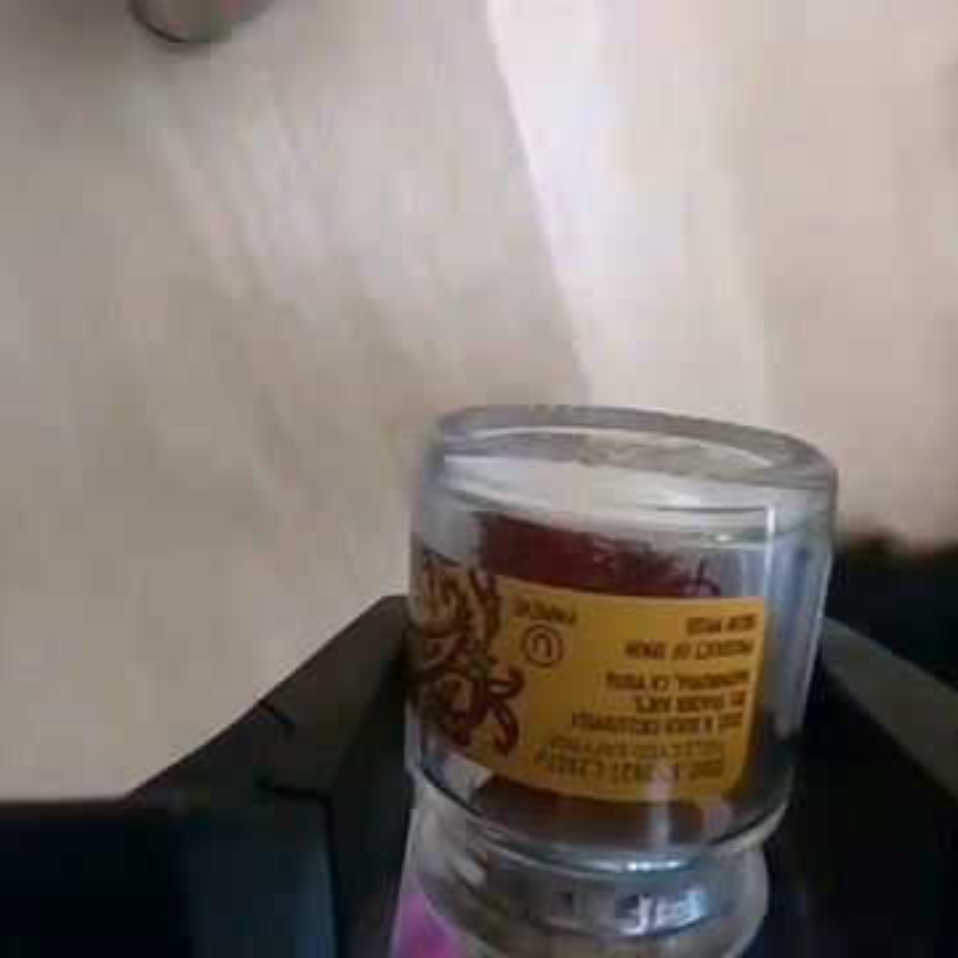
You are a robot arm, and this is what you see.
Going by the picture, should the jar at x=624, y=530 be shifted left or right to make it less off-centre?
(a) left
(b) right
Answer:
a
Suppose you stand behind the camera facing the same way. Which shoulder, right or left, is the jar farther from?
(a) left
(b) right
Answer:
a
